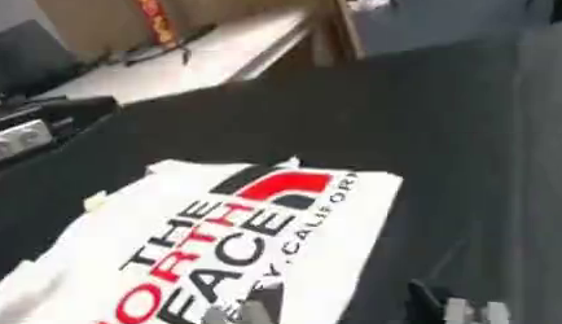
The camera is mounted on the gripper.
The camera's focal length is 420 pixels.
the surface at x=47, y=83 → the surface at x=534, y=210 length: 1686 millimeters
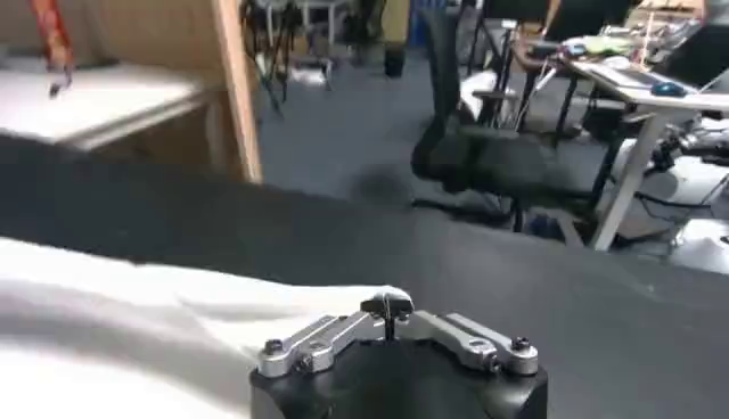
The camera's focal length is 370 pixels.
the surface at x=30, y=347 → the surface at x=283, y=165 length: 2333 millimeters
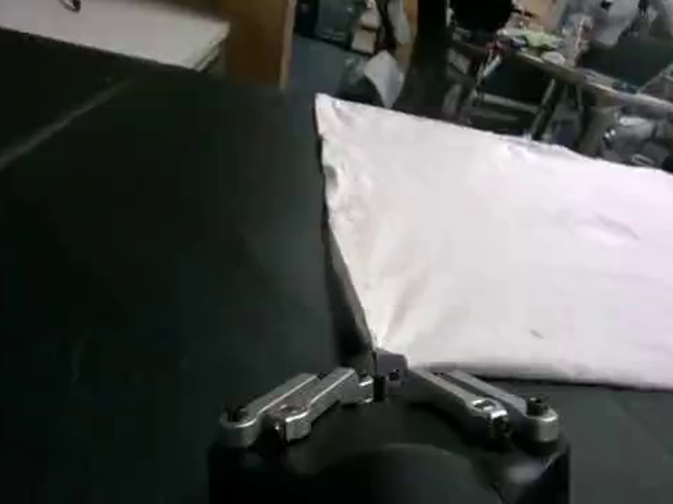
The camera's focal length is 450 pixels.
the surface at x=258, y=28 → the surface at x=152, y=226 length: 919 millimeters
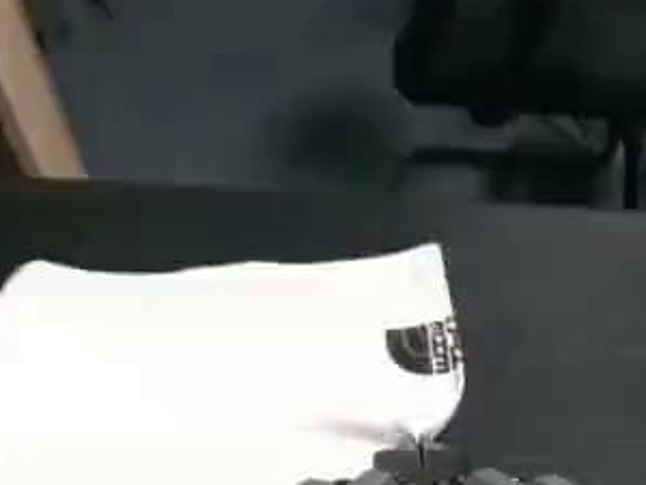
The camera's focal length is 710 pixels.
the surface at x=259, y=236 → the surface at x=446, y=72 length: 1049 millimeters
